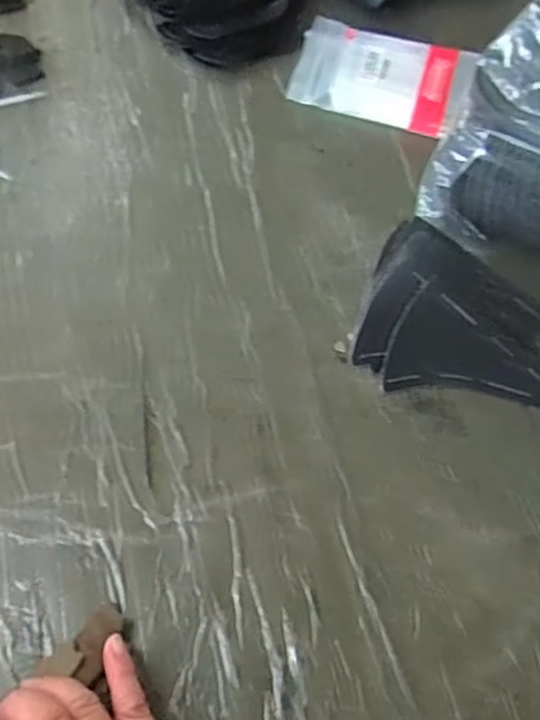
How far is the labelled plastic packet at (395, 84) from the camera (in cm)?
62.4
